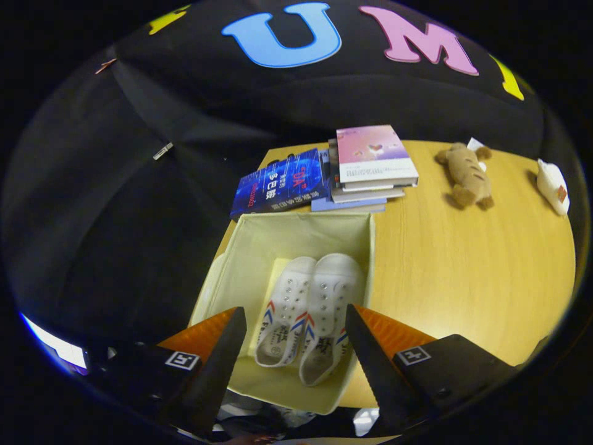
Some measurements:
Is the distance from the camera to the blue book at (x=278, y=182) smaller than the distance from the camera to the wooden table at (x=463, y=266)? (Y/N) -> N.
Estimate depth: the storage box at (x=241, y=272). -> Approximately 328 mm.
Please report the distance between the lens and the spot at (x=180, y=138). -> I'd say 696 mm.
In the actual world, the storage box at (x=241, y=272) is how far from the wooden table at (x=463, y=266)? -> Straight line: 416 mm.
Give me the range from the camera to the spot at (x=470, y=230). -> Roughly 314 mm from the viewpoint.
